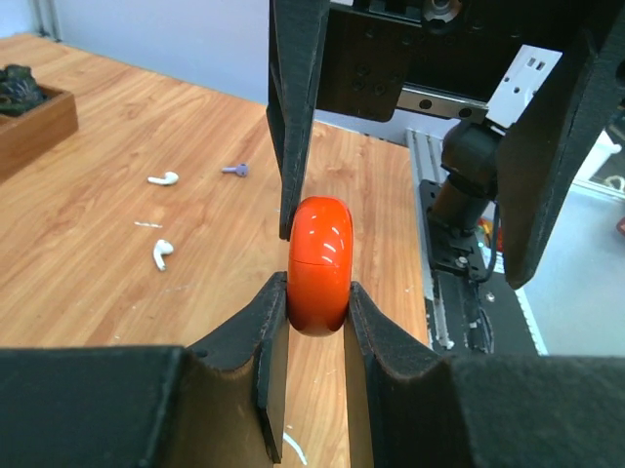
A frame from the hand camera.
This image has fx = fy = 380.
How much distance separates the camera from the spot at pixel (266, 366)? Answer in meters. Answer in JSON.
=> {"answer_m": 0.085}
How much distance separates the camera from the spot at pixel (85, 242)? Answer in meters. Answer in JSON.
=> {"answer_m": 0.346}
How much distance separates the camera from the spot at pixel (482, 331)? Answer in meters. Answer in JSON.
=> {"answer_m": 0.383}
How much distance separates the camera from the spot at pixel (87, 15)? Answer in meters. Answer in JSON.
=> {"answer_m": 0.714}
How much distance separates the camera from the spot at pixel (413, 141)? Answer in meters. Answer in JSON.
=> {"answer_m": 0.724}
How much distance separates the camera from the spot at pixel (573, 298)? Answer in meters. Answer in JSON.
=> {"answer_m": 0.468}
